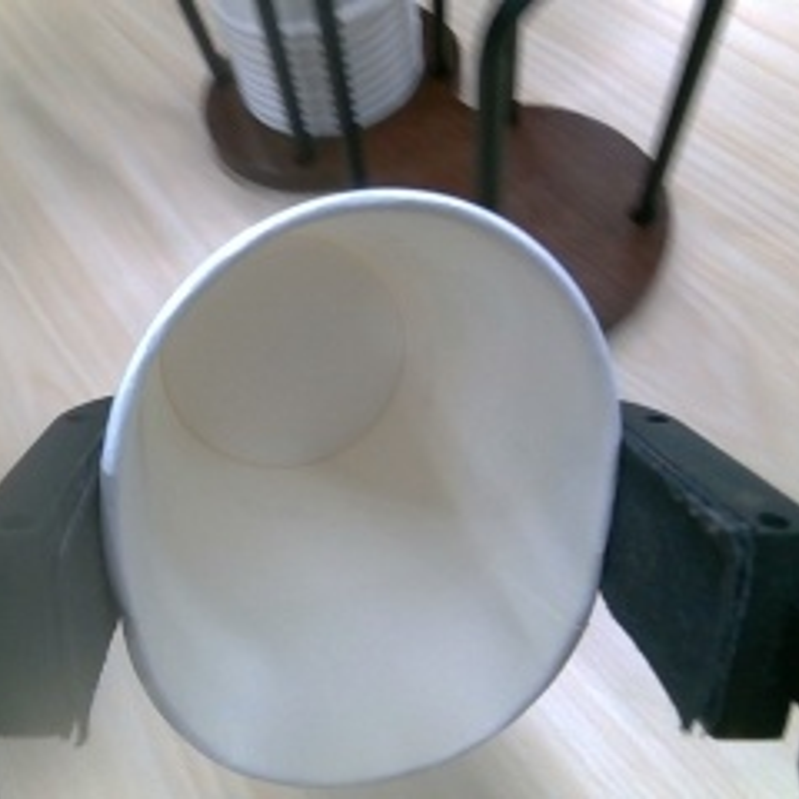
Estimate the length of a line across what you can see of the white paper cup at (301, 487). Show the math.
Real size ≈ 6.0 cm
Edges: (104, 487), (610, 487)
Size in pixels = 610 - 104 = 506 px
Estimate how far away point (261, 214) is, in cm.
28.0
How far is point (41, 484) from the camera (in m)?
0.076
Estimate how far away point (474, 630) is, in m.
0.097
